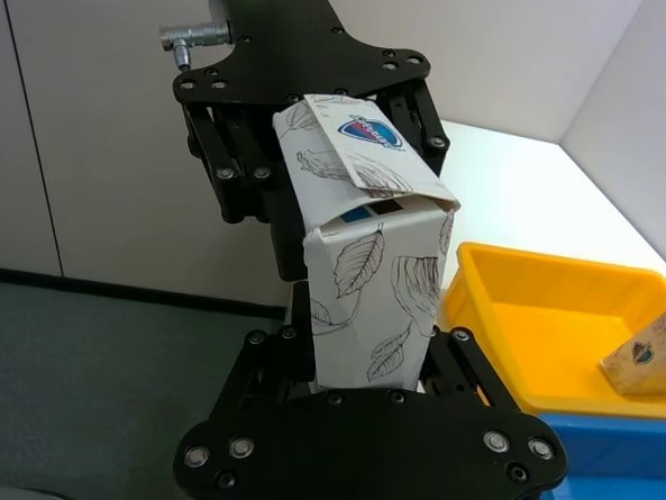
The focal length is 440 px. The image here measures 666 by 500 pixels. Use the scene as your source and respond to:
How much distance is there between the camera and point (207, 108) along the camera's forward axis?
143 millimetres

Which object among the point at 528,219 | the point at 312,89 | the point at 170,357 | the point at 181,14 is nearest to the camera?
the point at 312,89

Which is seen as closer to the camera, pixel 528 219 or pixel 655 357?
pixel 655 357

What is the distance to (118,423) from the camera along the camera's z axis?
988mm

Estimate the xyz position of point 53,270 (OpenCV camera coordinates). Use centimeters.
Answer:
(-74.7, 5.4, 118.1)

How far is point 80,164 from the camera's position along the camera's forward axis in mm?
967

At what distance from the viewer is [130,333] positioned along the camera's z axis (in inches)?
46.30

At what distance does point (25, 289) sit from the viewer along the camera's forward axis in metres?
1.23

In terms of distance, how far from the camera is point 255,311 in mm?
1266

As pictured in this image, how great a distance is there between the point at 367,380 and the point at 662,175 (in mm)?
754

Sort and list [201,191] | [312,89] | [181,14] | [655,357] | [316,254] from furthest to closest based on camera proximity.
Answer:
[201,191]
[181,14]
[655,357]
[312,89]
[316,254]

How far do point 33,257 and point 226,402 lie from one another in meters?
1.27

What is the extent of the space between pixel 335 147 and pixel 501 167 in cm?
71.3

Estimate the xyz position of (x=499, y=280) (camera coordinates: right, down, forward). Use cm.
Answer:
(17.4, 3.2, 46.0)

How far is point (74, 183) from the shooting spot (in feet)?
3.28

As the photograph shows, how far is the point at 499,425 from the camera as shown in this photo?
0.358ft

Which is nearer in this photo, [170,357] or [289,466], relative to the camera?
[289,466]

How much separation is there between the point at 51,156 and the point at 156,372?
553 millimetres

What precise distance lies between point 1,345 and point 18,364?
0.08m

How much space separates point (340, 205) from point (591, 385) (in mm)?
422

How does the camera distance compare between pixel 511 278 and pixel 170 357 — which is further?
pixel 170 357

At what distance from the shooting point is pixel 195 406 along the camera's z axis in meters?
1.05

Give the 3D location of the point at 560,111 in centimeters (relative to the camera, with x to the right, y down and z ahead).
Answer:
(45.4, -27.6, 86.5)
